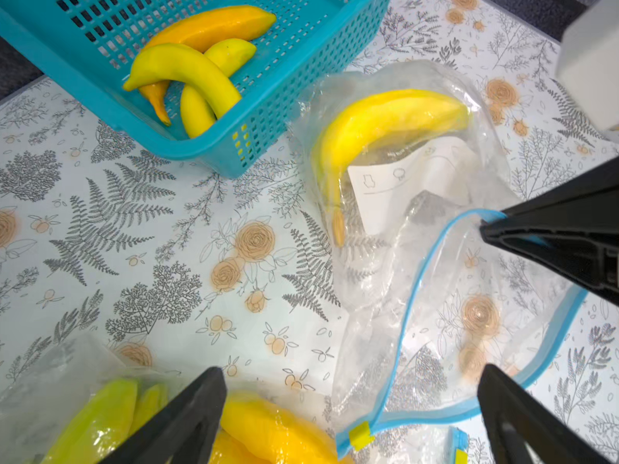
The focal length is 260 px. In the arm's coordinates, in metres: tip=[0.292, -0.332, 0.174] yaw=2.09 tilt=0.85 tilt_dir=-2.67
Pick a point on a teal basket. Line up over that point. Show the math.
Teal basket: at (84, 39)
Spot straight below the gripper: (337, 356)
Error right in the image ≈ -0.263 m
Error up in the image ≈ 0.280 m
Image right, in the arm's axes = (cos(yaw), sin(yaw)) = (cos(2.09), sin(2.09)) = (-0.496, 0.868)
Image up, in the arm's axes = (-sin(yaw), cos(yaw)) = (-0.868, -0.496)
Move = error right × image right + error up × image up = -0.263 × (-0.496, 0.868) + 0.280 × (-0.868, -0.496) = (-0.113, -0.367) m
Target = tip + move = (0.292, -0.332) + (-0.113, -0.367) = (0.179, -0.699) m
Distance to move = √((-0.113)² + (-0.367)²) = 0.384 m
Already lined up (within 0.02 m)? 0.384 ≥ 0.02, so no
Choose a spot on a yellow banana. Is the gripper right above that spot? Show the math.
Yellow banana: at (174, 62)
Spot straight below the gripper: (337, 356)
Error right in the image ≈ -0.167 m
Error up in the image ≈ 0.256 m
Image right, in the arm's axes = (cos(yaw), sin(yaw)) = (cos(2.09), sin(2.09)) = (-0.496, 0.868)
Image up, in the arm's axes = (-sin(yaw), cos(yaw)) = (-0.868, -0.496)
Move = error right × image right + error up × image up = -0.167 × (-0.496, 0.868) + 0.256 × (-0.868, -0.496) = (-0.139, -0.272) m
Target = tip + move = (0.292, -0.332) + (-0.139, -0.272) = (0.153, -0.604) m
Distance to move = √((-0.139)² + (-0.272)²) = 0.305 m
Lined up (within 0.02 m)? 0.305 ≥ 0.02, so no
